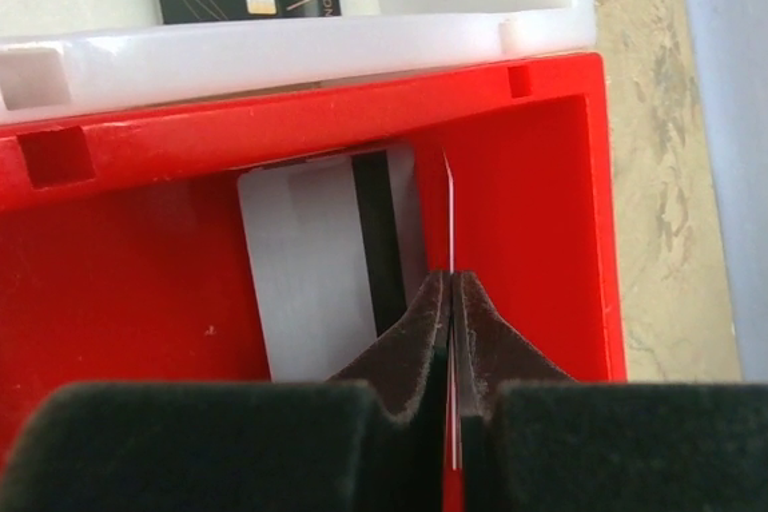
Is the straight-line distance from the robot's fingertips to the red bin at x=80, y=292 at most 0.06 m?
No
The white bin at x=281, y=58 stays put; if you carried the red bin at x=80, y=292 there, would you move it right or left across the image?
Right
In comparison to the white bin at x=281, y=58, how is the red bin at x=80, y=292 placed relative to the camera: farther or closer?
Farther
Take the white bin at x=281, y=58 as the reference point: in the frame, is the red bin at x=80, y=292 up or down from it?
Down
